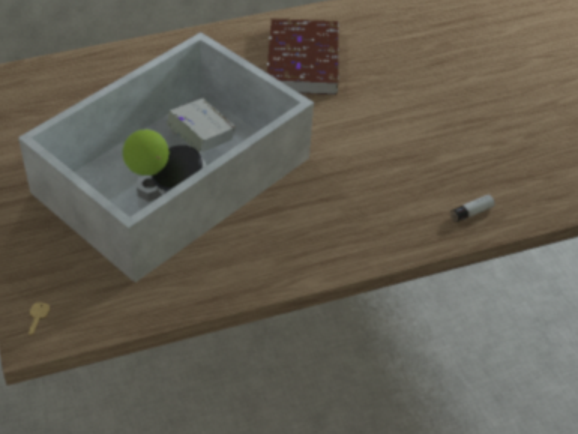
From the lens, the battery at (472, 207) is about 149 cm away.
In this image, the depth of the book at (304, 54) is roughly 173 cm.
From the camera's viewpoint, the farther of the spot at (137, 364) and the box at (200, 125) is the spot at (137, 364).
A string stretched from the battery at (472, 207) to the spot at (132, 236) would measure 53 cm.
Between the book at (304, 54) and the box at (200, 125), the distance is 33 cm.
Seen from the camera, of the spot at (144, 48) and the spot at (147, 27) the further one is the spot at (147, 27).
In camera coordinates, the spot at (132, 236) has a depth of 132 cm.
